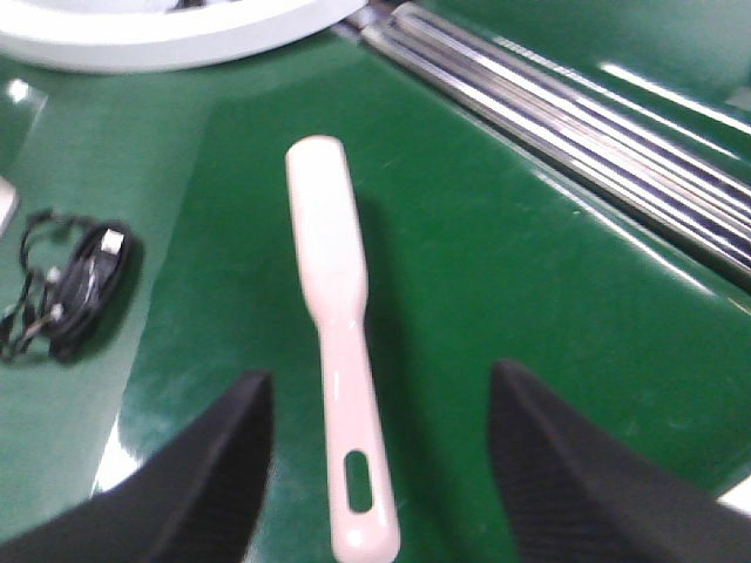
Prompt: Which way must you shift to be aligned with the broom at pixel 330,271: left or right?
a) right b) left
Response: b

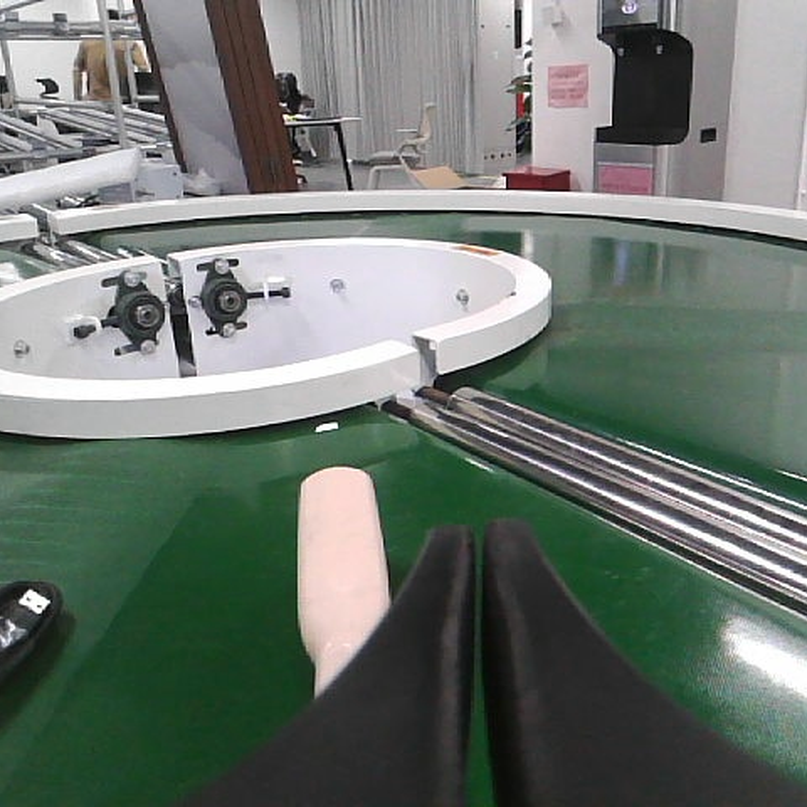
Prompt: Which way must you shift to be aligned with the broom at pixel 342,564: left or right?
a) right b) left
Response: b

